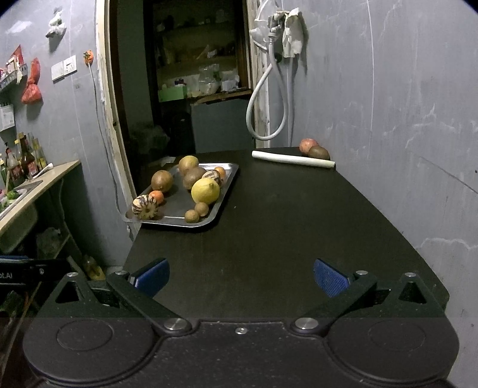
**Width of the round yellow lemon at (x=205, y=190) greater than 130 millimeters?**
no

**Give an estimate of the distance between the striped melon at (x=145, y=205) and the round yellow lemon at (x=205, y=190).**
118 millimeters

